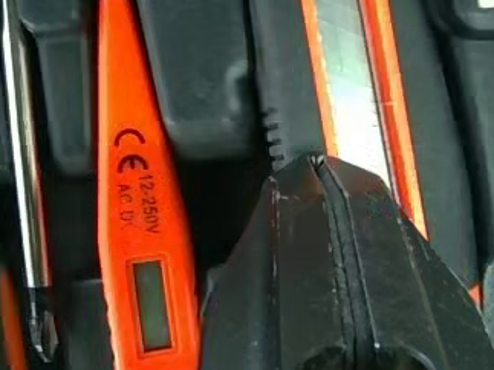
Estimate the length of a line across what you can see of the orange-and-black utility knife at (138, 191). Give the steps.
True size ≈ 1.5 cm
Opposite edges: (98, 197), (178, 187)
Size in the image = √((178 - 98)² + (197 - 187)²) = 81 px
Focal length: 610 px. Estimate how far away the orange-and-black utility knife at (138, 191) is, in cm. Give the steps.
Distance = focal length · true size / size in the image = 610 · 1.5 / 81 = 11.3 cm
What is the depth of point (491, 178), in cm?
11.2
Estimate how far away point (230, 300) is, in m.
0.07
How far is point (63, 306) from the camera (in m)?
0.12
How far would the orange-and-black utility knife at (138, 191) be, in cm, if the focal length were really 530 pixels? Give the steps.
Distance = focal length · true size / size in the image = 530 · 1.5 / 81 = 9.8 cm
